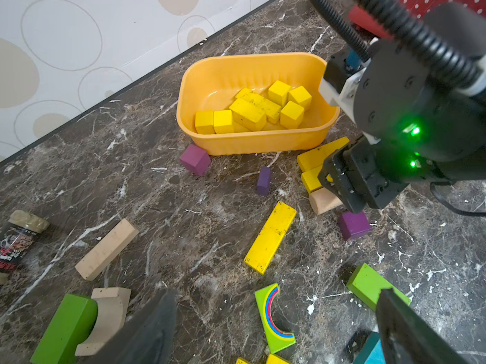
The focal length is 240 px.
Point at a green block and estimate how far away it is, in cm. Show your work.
Pixel: (72, 323)
Endpoints: (49, 324), (82, 341)
Size in pixels = √((82 − 49)² + (341 − 324)²) = 37 px
Real size ≈ 3.9 cm
Depth = focal length × real size ÷ size in pixels = 240 × 3.9 ÷ 37 = 25.3 cm
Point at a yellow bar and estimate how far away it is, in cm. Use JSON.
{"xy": [268, 240], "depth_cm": 31.0}
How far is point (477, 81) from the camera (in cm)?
9.4
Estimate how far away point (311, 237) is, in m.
0.326
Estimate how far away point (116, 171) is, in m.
0.376
